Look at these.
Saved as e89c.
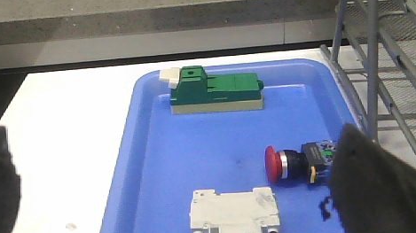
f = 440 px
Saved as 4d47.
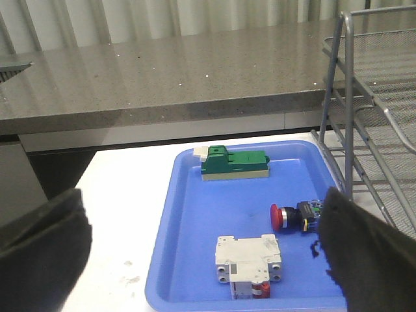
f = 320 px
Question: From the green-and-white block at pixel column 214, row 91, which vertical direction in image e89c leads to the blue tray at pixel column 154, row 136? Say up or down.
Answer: Down.

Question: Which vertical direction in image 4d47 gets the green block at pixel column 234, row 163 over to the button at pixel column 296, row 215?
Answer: Down.

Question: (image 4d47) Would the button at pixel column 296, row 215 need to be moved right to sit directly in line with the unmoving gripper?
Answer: No.

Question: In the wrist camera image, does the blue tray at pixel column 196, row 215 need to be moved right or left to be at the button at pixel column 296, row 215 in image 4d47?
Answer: Right.

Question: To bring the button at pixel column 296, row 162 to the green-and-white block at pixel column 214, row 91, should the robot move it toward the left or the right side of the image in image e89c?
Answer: Left.

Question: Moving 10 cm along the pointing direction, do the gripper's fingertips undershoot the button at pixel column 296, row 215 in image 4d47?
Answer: Yes.

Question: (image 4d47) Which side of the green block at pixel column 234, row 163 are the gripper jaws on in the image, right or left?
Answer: Left.

